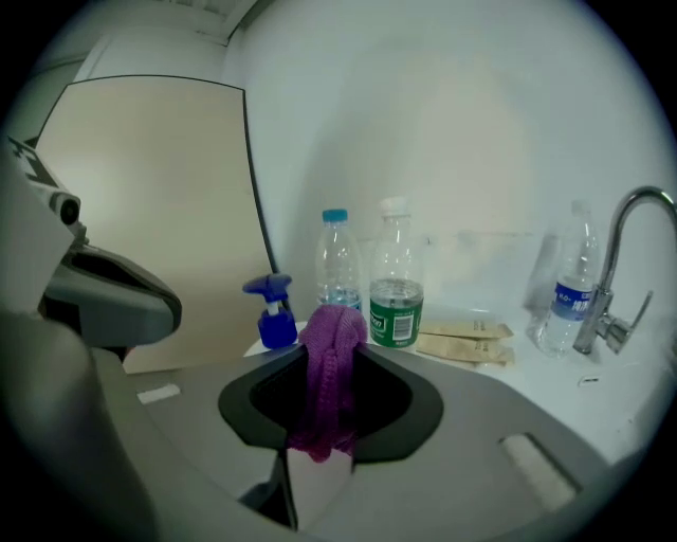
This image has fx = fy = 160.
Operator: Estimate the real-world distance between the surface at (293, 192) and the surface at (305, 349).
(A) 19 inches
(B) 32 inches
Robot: (A) 19 inches
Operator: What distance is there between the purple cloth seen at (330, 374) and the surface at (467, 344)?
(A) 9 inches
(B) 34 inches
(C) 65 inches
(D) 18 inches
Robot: (A) 9 inches
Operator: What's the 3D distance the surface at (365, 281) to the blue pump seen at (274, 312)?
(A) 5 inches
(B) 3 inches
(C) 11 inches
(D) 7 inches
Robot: (C) 11 inches
